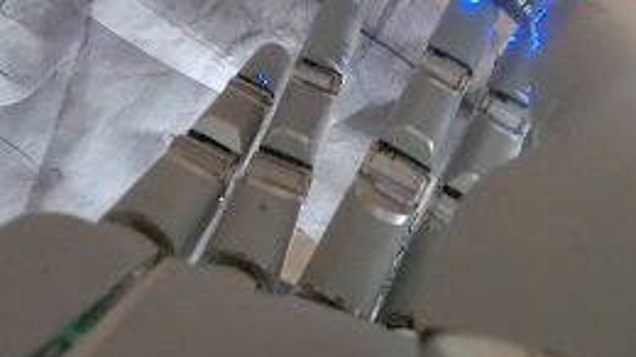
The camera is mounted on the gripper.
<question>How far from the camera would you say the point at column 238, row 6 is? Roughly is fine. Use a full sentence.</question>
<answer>The z-distance from the camera to the point at column 238, row 6 is 499 mm.</answer>
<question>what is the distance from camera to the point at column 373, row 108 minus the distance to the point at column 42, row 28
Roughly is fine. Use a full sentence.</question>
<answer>Along the viewing axis, the point at column 373, row 108 lies beyond the point at column 42, row 28 by 78 mm.</answer>
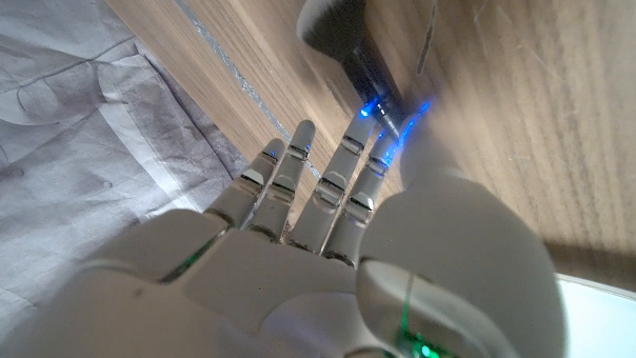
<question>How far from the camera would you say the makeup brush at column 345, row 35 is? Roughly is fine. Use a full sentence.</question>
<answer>The z-distance from the camera to the makeup brush at column 345, row 35 is 119 mm.</answer>
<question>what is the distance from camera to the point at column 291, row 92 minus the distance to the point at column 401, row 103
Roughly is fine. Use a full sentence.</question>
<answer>Along the viewing axis, the point at column 291, row 92 lies beyond the point at column 401, row 103 by 76 mm.</answer>
